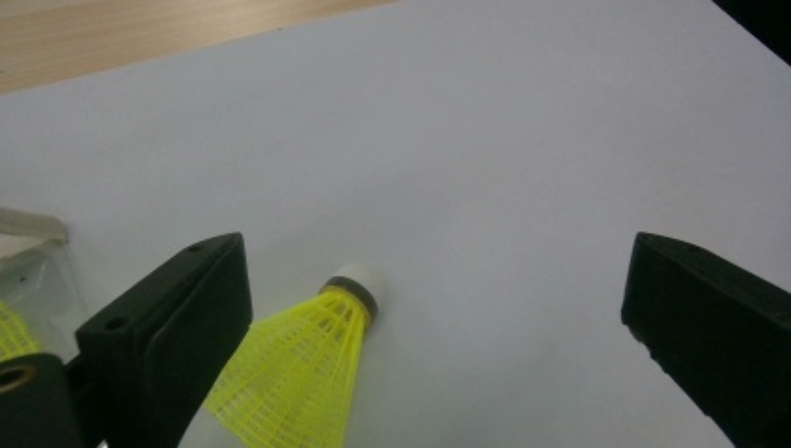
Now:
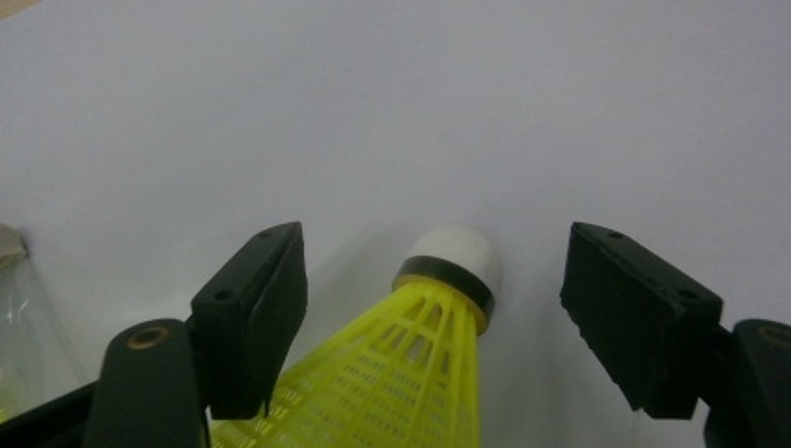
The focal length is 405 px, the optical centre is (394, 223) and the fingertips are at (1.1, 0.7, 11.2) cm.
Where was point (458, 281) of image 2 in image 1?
[359, 294]
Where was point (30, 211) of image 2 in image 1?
[73, 213]
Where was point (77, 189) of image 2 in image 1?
[110, 202]
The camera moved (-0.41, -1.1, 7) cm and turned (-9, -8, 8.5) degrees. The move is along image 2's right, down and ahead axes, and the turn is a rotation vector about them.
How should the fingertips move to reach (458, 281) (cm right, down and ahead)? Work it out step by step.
In image 1: (359, 294)
Lens distortion: small
With the camera's turn undone = (359, 294) rotated by (9, 8, -8.5) degrees = (422, 230)
Parallax in y = 230 - 281 = -51 px
Pixels from centre = 230 - 223 = 7 px
Depth = (focal length · move down - pixels from centre · move ahead) / parallax = (405 · (-1.1) - 7 · 7) / (-51) = (-445.5 - 49) / (-51) = -494.5 / (-51) = 9.7 cm
Right of the camera = (x - centre x) · depth / focal length = (458 - 394) · 9.7 / 405 = 1.5 cm
Down from the camera = (y - centre y) · depth / focal length = (281 - 223) · 9.7 / 405 = 1.4 cm
Offset = (right, down, depth) - fingertips = (1.5, 1.4, 9.7) - (1.1, 0.7, 11.2) = (0.4, 0.7, -1.5) cm
Between the fingers? yes
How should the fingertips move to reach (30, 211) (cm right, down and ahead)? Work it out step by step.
In image 1: (73, 213)
Lens distortion: small
With the camera's turn undone = (73, 213) rotated by (9, 8, -8.5) degrees = (152, 193)
Parallax in x = 152 - 30 = 122 px
Pixels from centre = 152 - 394 = -242 px
Depth = (focal length · move right - pixels from centre · move ahead) / parallax = (405 · (-0.41) - (-242) · 7) / 122 = (-166.05 - (-1694)) / 122 = 1527.95 / 122 = 12.5 cm
Right of the camera ≈ -11.4 cm
Down from the camera ≈ -0.4 cm
Offset = (right, down, depth) - fingertips = (-11.4, -0.4, 12.5) - (1.1, 0.7, 11.2) = (-12.5, -1.1, 1.3) cm
Between the fingers? no
